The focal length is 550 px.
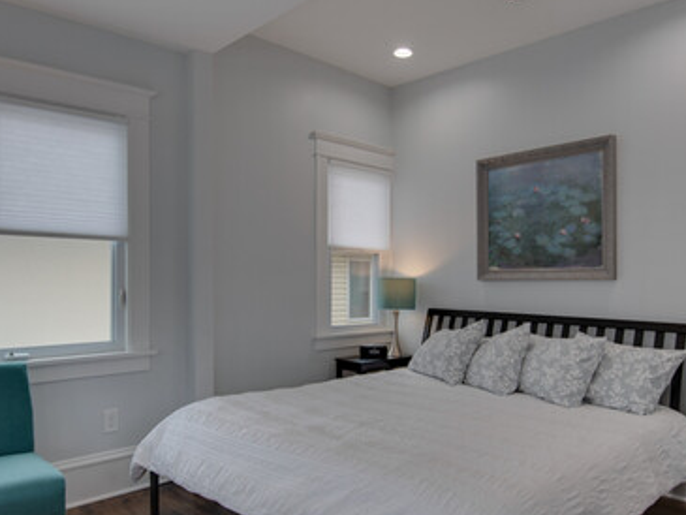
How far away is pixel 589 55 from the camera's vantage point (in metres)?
3.63

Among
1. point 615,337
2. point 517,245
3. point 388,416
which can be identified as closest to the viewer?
point 388,416

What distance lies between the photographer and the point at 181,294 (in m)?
3.67

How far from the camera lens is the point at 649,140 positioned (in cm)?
335

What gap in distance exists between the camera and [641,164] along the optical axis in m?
3.38

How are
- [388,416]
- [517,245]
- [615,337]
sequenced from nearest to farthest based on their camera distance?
[388,416], [615,337], [517,245]

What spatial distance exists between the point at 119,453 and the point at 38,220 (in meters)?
1.44

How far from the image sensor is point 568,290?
371cm

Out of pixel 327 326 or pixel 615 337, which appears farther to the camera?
pixel 327 326

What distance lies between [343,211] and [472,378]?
1.82 m

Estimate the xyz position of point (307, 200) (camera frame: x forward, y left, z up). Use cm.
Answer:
(431, 26, 43)

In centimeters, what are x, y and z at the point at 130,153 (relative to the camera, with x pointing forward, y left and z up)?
(348, 128, 63)

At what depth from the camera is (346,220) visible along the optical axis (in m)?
4.59

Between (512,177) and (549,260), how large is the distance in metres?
0.68

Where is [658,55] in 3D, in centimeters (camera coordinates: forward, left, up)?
(331, -193, 123)

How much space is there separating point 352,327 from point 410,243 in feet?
2.92

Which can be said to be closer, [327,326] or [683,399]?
[683,399]

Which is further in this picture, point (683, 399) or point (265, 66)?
point (265, 66)

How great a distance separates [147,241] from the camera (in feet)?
11.5

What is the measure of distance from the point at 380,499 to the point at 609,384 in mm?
1661

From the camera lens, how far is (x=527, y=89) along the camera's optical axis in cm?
397

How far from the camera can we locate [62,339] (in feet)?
10.7

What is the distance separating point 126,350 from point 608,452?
272 centimetres
